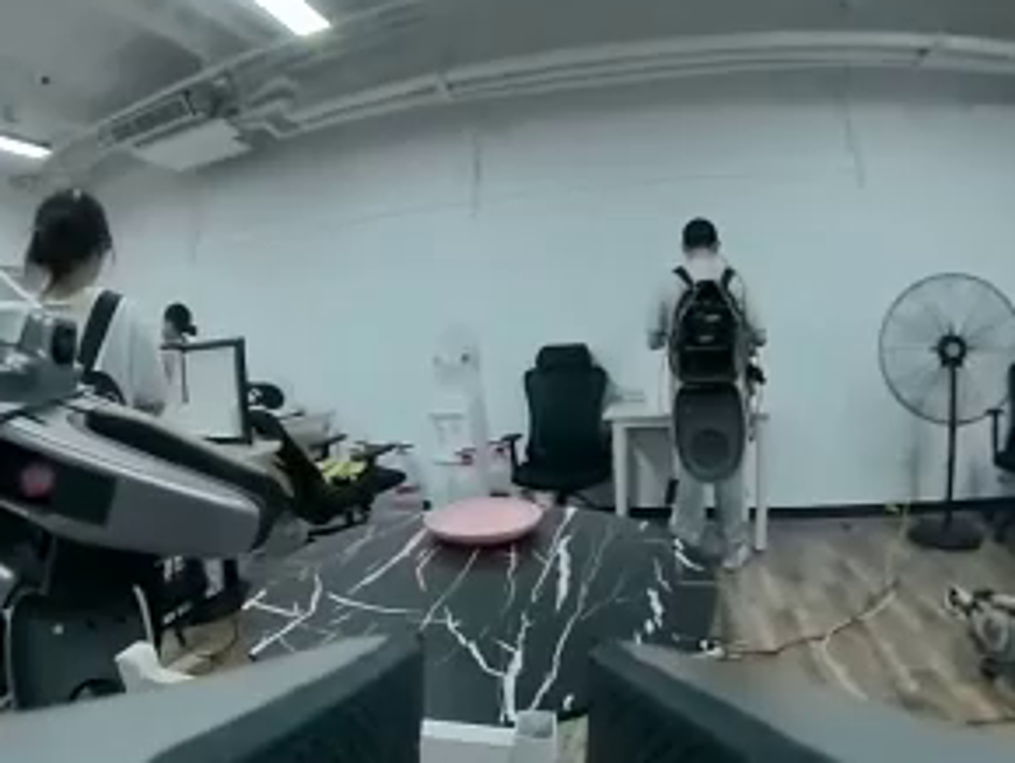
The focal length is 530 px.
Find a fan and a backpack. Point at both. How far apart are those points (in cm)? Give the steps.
Fan: pixel (953, 341), depth ≈ 222.6 cm
Backpack: pixel (712, 327), depth ≈ 208.4 cm
Difference in the image plane ≈ 145.9 cm
Depth difference = 222.6 - 208.4 = 14.2 cm
Total distance = √(difference in the image plane² + depth difference²) = √(145.9² + 14.2²) = 146.6 cm
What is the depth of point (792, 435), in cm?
287.2
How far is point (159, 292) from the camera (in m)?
4.16
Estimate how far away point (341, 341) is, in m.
3.64
